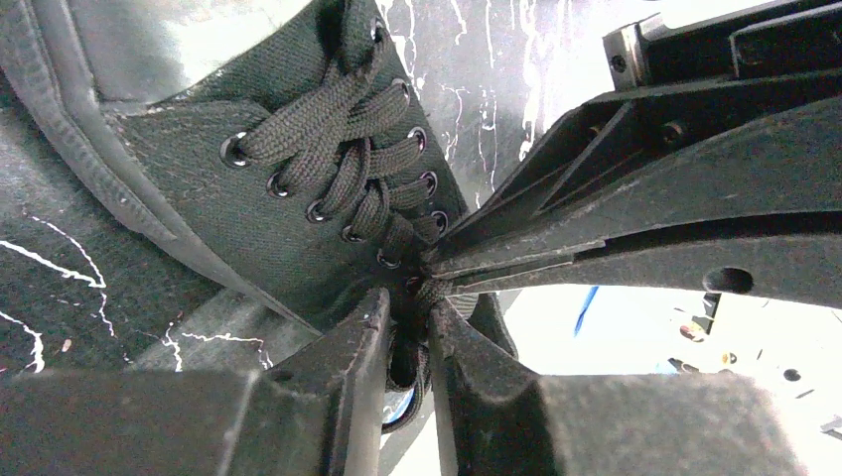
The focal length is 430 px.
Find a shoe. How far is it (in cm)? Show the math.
Location: (276, 173)
Edges: (70, 166), (447, 166)
Size in pixels = 447 - 70 = 377 px
Real size: about 10.4 cm
Distance from the camera = focal length * real size / size in pixels = 430 * 10.4 / 377 = 11.9 cm
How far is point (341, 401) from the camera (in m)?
0.06
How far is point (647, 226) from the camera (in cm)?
10.2
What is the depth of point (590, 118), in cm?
14.4
